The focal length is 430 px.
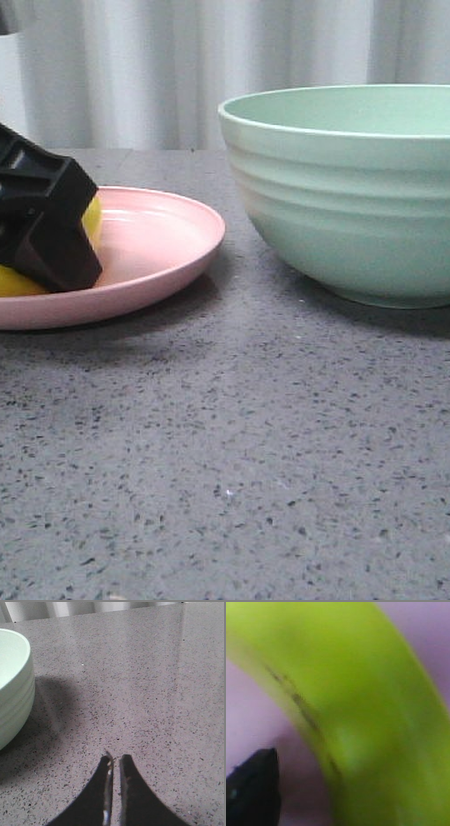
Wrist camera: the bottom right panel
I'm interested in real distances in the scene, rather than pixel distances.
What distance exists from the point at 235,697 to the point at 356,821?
2.33 inches

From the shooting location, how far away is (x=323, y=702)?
0.102 m

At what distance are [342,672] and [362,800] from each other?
30mm

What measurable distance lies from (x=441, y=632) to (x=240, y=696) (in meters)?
0.069

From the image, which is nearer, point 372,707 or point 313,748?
point 372,707

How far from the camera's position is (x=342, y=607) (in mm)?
101

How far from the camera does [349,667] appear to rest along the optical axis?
0.099 m

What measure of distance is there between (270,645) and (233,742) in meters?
0.045

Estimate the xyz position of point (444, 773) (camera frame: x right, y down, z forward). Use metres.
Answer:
(0.024, 0.014, 0.100)

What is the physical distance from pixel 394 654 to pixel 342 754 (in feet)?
0.087

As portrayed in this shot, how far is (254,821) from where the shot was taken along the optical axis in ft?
0.312

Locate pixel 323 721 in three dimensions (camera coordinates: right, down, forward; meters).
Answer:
(-0.003, 0.002, 0.104)

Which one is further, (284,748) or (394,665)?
(284,748)

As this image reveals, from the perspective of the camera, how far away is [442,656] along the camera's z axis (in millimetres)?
141

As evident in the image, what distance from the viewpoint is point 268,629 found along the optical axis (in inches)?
3.99

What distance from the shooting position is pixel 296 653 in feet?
0.332

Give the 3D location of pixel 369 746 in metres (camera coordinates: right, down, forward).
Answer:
(0.007, 0.007, 0.100)

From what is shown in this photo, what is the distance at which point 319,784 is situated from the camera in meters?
0.134

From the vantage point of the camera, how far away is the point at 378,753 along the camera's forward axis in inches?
3.90

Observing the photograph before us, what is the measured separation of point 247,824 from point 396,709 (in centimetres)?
3.9
